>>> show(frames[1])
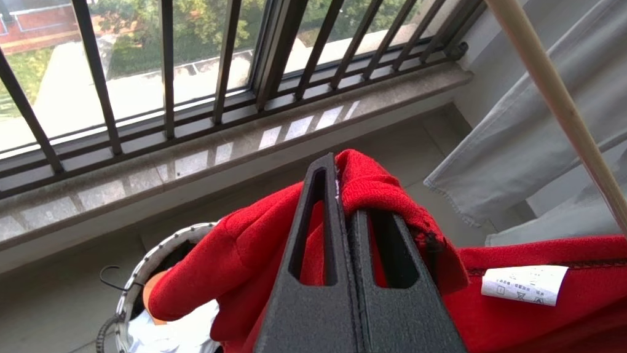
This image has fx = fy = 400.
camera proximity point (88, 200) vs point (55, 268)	point (88, 200)
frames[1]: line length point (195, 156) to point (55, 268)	0.506 meters
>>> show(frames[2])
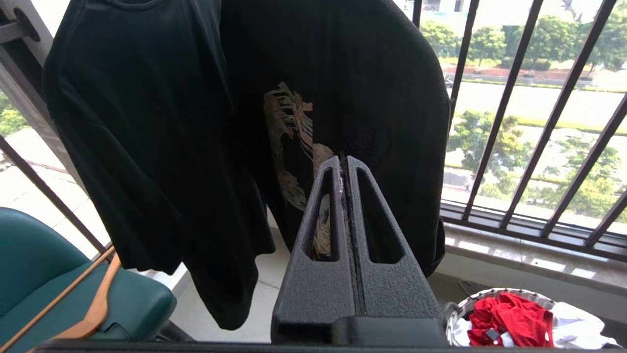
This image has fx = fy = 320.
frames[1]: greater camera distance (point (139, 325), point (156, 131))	point (156, 131)
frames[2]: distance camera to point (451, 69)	0.930 meters
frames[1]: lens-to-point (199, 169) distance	1.071 meters
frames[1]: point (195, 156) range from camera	1.080 meters
